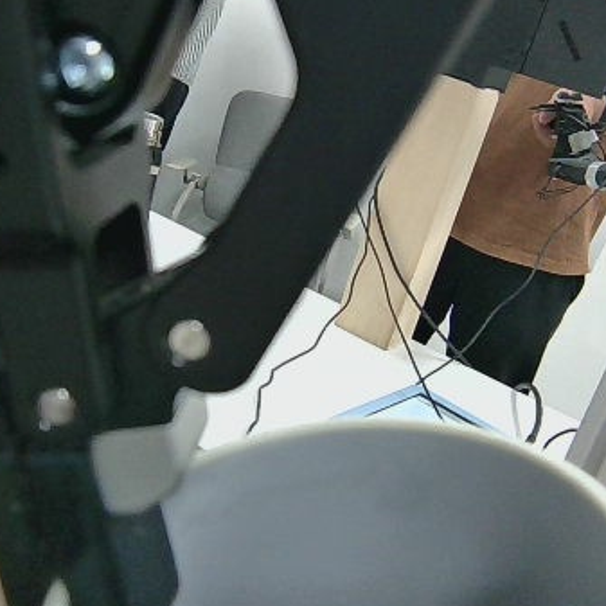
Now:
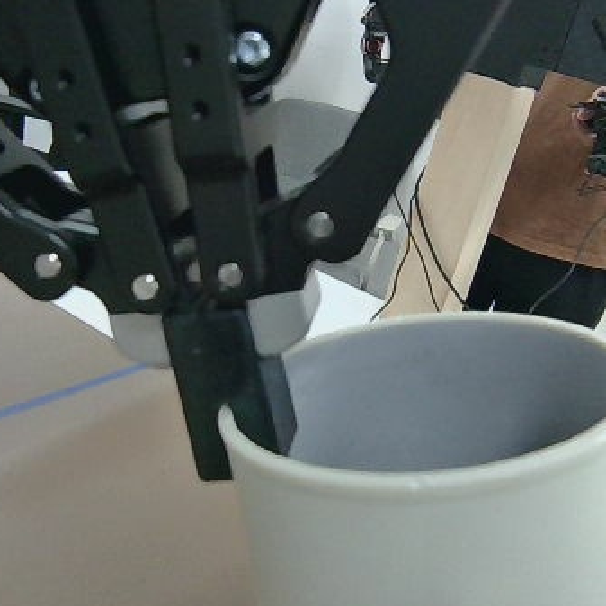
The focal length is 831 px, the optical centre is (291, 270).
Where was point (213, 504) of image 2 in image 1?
hidden
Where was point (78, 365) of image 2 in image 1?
hidden
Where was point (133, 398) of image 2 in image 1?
hidden
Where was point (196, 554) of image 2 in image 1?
hidden
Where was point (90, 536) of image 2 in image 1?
hidden
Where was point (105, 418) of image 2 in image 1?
hidden
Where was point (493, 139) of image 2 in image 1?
[456, 141]
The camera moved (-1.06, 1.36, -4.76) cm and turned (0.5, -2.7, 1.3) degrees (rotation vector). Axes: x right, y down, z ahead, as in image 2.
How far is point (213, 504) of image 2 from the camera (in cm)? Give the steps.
Same point in image 1: hidden, so can't triangulate
Depth ≈ 57.6 cm
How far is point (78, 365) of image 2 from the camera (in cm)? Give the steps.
Same point in image 1: hidden, so can't triangulate
Depth ≈ 71.3 cm
